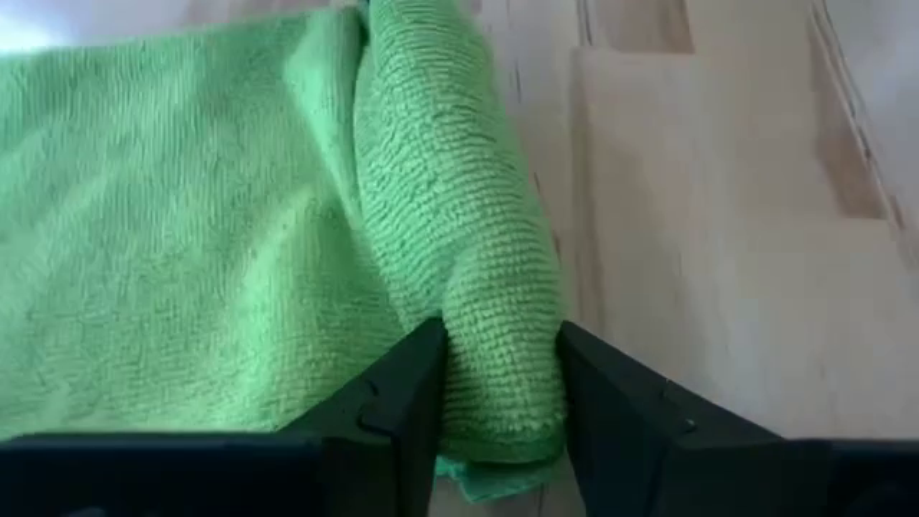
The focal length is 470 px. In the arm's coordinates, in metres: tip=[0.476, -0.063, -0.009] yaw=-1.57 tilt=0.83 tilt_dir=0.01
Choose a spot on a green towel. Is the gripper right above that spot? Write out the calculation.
Green towel: at (269, 203)
Spot straight below the gripper: (506, 343)
Offset right in the image: about -0.068 m
Offset up in the image: about 0.045 m
Image right, in the arm's axes = (cos(yaw), sin(yaw)) = (cos(-1.57), sin(-1.57)) = (0.001, -1.000)
Image up, in the arm's axes = (-sin(yaw), cos(yaw)) = (1.000, 0.001)
Move = offset right * image right + offset up * image up = -0.068 * (0.001, -1.000) + 0.045 * (1.000, 0.001) = (0.045, 0.068) m
Target = tip + move = (0.476, -0.063) + (0.045, 0.068) = (0.521, 0.005) m
Distance to move = sqrt(0.045^2 + 0.068^2) = 0.082 m
Lined up (within 0.02 m)? 0.082 >= 0.02, so no
